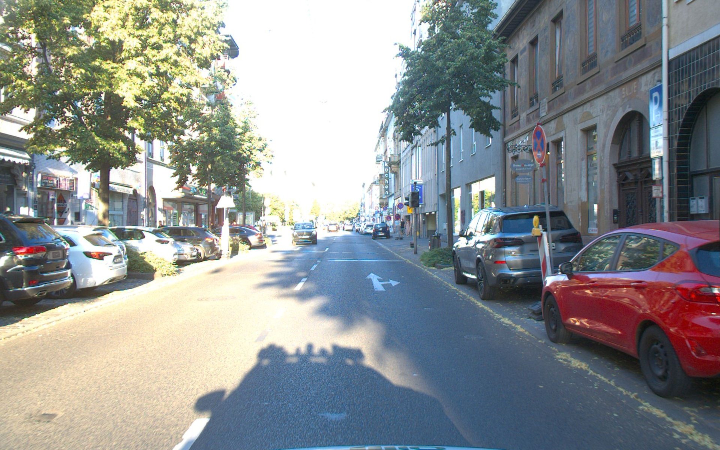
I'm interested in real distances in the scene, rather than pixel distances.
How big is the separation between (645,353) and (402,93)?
16939mm

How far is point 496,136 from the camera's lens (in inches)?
1055

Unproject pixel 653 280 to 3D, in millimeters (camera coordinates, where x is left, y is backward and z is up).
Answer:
(-2673, -5635, -523)

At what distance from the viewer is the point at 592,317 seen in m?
6.89

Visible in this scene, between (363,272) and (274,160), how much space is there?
27.2 metres

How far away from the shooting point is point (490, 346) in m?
7.59

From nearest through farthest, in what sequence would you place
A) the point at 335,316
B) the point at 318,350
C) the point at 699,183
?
1. the point at 318,350
2. the point at 335,316
3. the point at 699,183

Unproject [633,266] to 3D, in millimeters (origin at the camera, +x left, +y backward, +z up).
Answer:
(-2739, -6191, -437)

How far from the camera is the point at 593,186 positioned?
1762cm

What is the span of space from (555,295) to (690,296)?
2864 millimetres

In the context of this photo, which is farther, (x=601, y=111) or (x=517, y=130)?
(x=517, y=130)

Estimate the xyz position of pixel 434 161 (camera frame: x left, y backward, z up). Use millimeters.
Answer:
(-5272, -46708, 4420)

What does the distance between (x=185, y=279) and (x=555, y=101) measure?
12787 millimetres

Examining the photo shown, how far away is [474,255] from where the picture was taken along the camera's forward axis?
11.4 metres

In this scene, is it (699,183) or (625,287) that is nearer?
(625,287)

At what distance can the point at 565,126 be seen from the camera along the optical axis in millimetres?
18873

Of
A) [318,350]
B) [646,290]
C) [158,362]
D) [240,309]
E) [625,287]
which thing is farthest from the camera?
[240,309]

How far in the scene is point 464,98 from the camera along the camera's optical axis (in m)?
23.3

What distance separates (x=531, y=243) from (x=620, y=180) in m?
5.71

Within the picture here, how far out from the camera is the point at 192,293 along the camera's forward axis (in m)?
13.6

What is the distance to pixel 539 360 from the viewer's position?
6.87 meters

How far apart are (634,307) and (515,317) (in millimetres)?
3973

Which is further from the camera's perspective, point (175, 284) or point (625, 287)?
point (175, 284)
